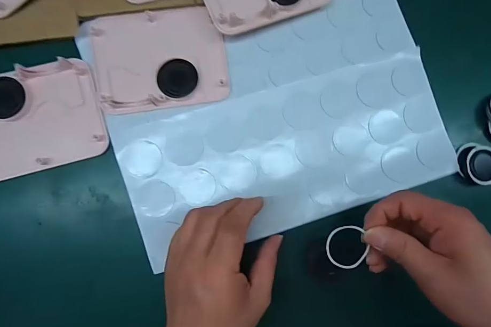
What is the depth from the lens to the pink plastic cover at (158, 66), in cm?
29.2
